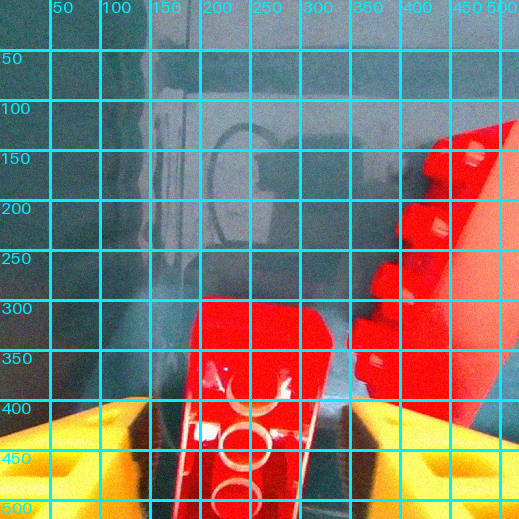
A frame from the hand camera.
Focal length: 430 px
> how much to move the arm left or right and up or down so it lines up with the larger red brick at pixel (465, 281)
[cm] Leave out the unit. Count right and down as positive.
4.2, -3.3
